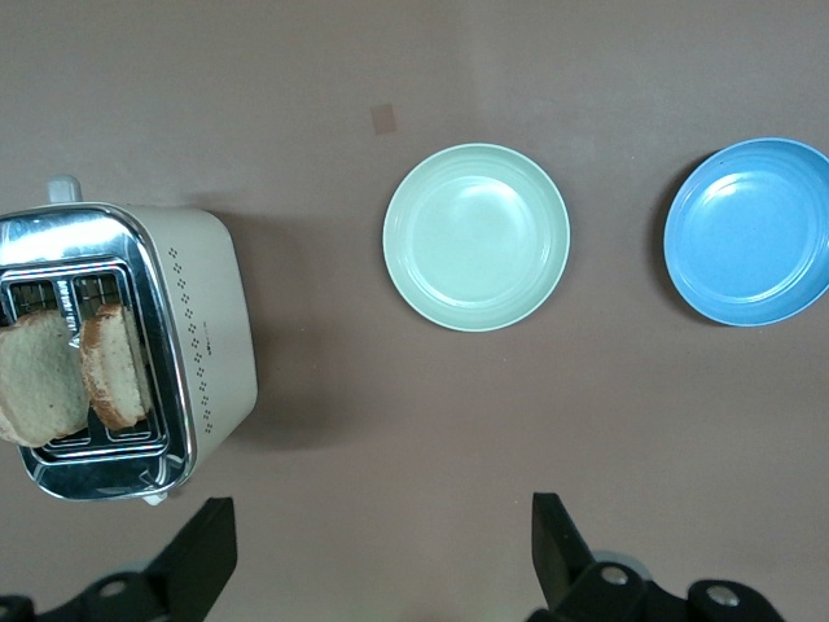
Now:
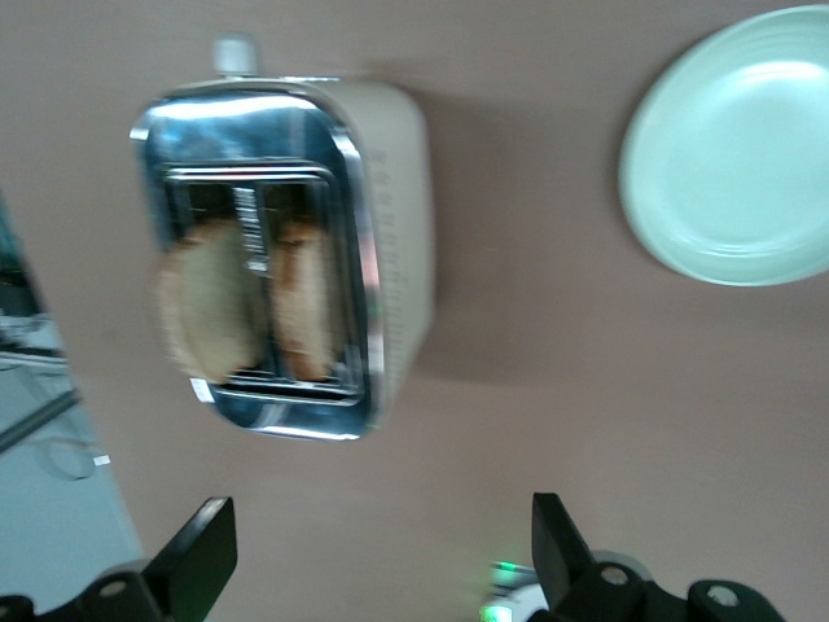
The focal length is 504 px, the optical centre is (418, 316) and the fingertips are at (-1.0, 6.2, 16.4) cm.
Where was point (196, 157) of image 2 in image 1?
[22, 261]
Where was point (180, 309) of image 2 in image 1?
out of view
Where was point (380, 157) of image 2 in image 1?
[169, 251]
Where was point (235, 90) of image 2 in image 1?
[53, 211]
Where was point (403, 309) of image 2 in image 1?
[206, 370]
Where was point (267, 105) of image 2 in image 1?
[77, 219]
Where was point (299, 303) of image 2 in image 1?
[100, 358]
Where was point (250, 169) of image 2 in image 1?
[66, 267]
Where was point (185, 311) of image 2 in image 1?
[2, 380]
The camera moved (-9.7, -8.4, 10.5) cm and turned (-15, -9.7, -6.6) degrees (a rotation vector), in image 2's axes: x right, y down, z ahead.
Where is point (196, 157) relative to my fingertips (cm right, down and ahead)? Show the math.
Same point in image 1: (22, 261)
Lens distortion: small
Without the rotation = (22, 261) rotated by (15, 9.7, 6.6) degrees = (138, 94)
Shift in y = 94 - 157 = -63 px
Pixels from centre = 94 - 316 = -222 px
Depth = (focal length × move down - pixels from centre × move ahead) / shift = (504 × (-8.4) - (-222) × 10.5) / (-63) = (-4233.6 - (-2331)) / (-63) = -1902.6 / (-63) = 30.2 cm
Right of the camera ≈ -13.5 cm
Down from the camera ≈ -9.6 cm
Offset = (right, down, depth) - fingertips = (-13.5, -9.6, 30.2) - (-1.0, 6.2, 16.4) = (-12.5, -15.8, 13.8) cm
Between the fingers? no
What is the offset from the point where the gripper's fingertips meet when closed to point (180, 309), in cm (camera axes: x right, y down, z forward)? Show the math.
Same point in image 1: out of view, so can't triangulate
Estimated depth ≈ 30.3 cm
Right of the camera = (x - centre x) × depth / focal length = (180 - 418) × 30.3 / 504 = -14.3 cm
Down from the camera = (y - centre y) × depth / focal length = (309 - 316) × 30.3 / 504 = -0.4 cm
Offset = (right, down, depth) - fingertips = (-14.3, -0.4, 30.3) - (-1.0, 6.2, 16.4) = (-13.3, -6.6, 13.9) cm
Between the fingers? no
